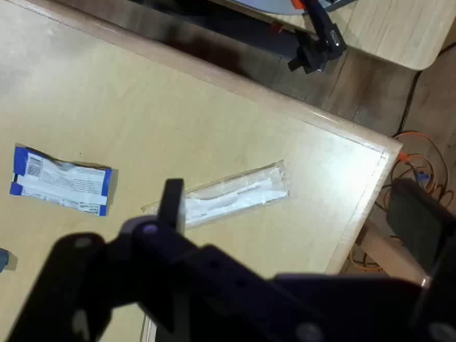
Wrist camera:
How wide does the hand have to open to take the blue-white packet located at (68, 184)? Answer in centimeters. About 6.1 centimeters, judging by the image.
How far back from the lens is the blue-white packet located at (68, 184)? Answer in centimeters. The blue-white packet located at (68, 184) sits about 52.0 centimeters away.
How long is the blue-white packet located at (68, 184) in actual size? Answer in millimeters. That's around 135 millimeters.
